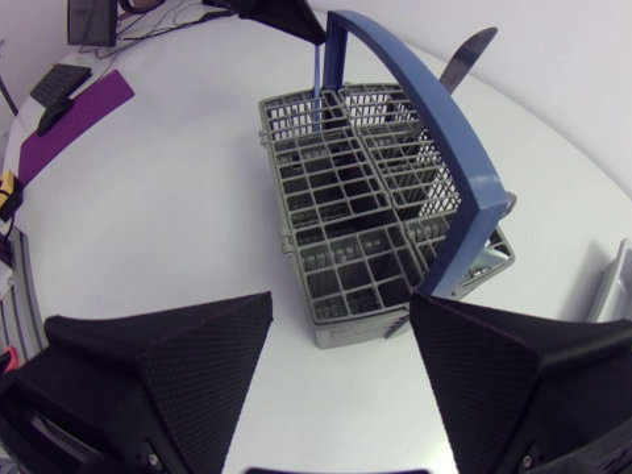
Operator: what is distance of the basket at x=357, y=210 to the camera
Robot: 20.4 cm
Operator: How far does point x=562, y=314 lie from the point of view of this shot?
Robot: 26.3 cm
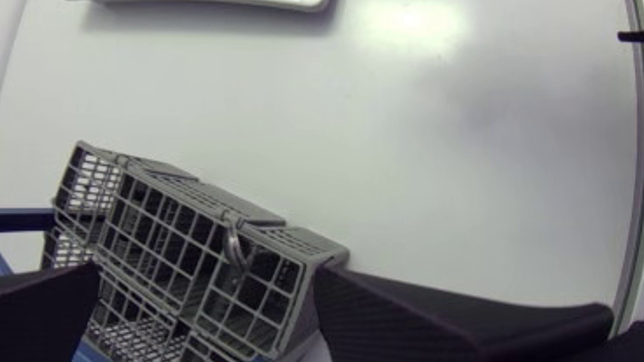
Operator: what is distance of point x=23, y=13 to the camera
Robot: 51.9 cm
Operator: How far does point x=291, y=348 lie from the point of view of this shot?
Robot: 23.3 cm
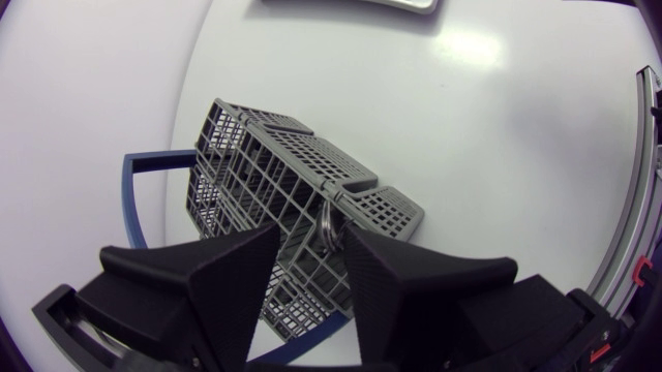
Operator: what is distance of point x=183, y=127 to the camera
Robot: 51.5 cm
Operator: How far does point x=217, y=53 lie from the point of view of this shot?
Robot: 43.0 cm
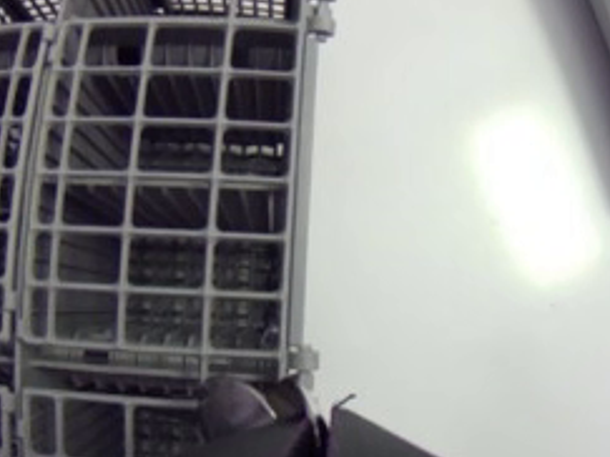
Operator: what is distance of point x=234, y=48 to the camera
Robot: 15.2 cm
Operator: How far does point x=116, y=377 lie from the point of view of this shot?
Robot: 13.2 cm
